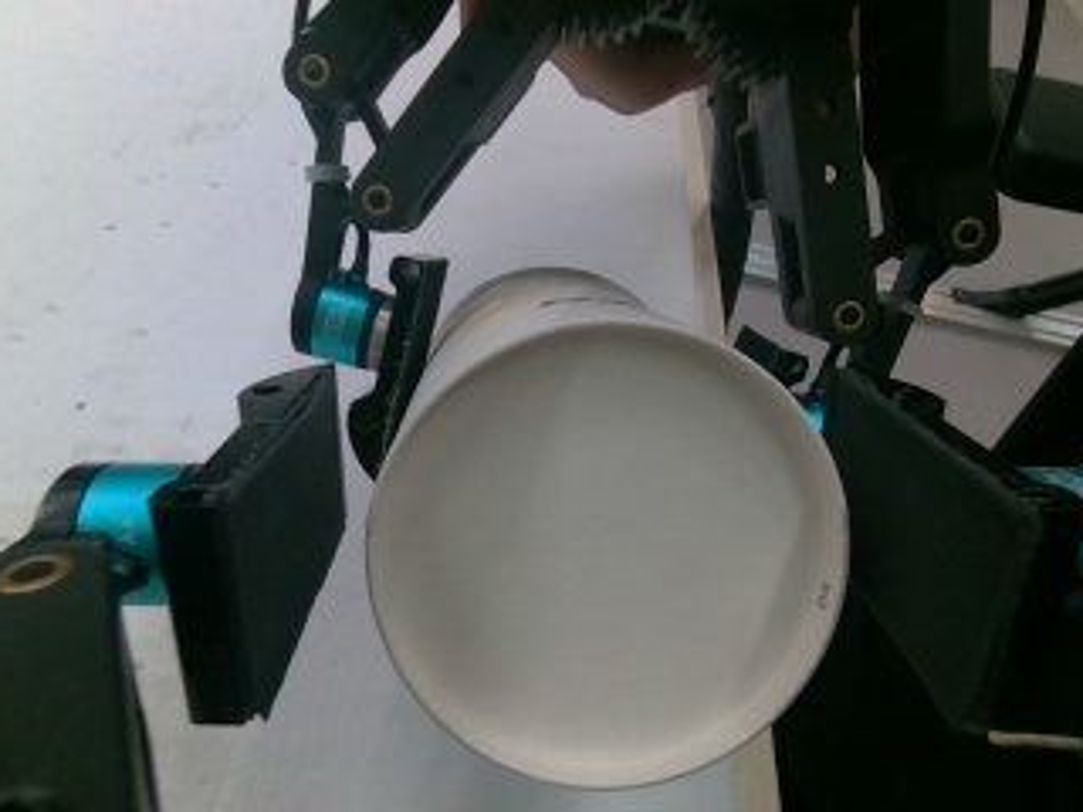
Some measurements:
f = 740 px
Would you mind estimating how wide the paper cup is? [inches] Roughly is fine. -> 2 in
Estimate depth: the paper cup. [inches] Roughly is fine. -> 3 in
